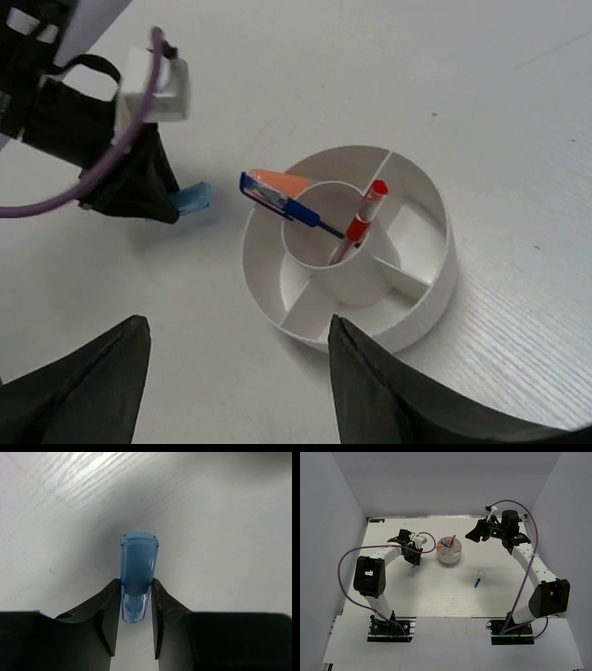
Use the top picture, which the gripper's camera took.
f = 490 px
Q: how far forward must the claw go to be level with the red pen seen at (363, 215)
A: About 0.129 m.
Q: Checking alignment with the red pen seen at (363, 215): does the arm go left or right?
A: Right.
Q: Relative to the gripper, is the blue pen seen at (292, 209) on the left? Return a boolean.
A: False
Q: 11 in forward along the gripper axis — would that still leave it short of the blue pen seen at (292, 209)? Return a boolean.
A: False
